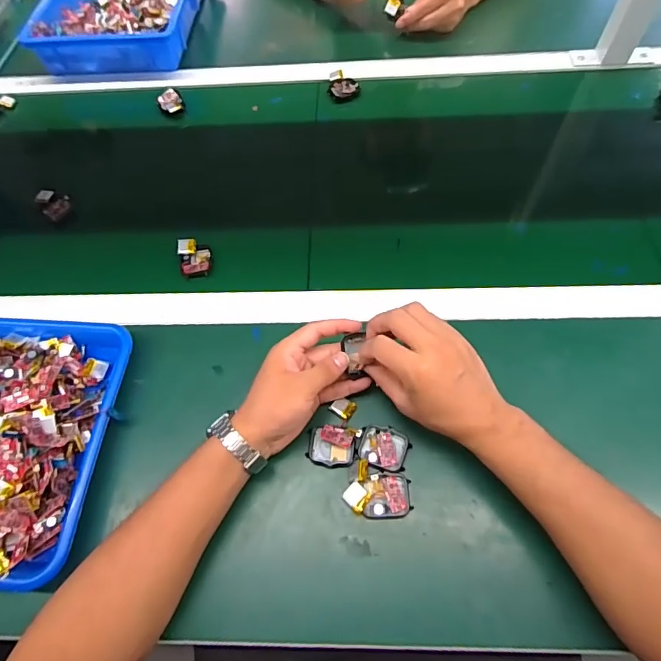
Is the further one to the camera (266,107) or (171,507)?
(266,107)

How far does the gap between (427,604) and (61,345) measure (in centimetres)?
43.3

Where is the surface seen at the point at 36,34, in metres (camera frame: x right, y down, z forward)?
(-0.452, -0.454, 0.685)

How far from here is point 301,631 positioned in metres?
0.37

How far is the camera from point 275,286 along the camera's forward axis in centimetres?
56.6

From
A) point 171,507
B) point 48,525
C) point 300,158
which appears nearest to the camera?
point 171,507

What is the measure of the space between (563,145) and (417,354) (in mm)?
664

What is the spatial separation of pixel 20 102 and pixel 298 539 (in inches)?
30.35

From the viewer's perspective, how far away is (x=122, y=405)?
0.45 m

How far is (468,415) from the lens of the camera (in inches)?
13.99

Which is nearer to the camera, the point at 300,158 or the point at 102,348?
the point at 102,348

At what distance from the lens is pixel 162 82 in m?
0.70

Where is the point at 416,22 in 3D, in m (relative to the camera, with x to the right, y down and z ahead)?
(0.135, -0.485, 0.703)

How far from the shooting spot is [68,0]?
30.25 inches

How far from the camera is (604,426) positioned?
0.45 m

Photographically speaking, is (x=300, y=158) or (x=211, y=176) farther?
(x=300, y=158)

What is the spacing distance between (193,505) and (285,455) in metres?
0.10

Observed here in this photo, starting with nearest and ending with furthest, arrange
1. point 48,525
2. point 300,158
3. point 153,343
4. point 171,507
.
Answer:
point 171,507 → point 48,525 → point 153,343 → point 300,158

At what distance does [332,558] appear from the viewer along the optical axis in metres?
0.39

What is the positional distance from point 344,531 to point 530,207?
2.525 feet

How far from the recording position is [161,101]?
0.67 m

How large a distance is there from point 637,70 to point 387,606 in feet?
2.61

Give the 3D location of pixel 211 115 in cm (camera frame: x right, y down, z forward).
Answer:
(-18.3, -33.0, 68.4)
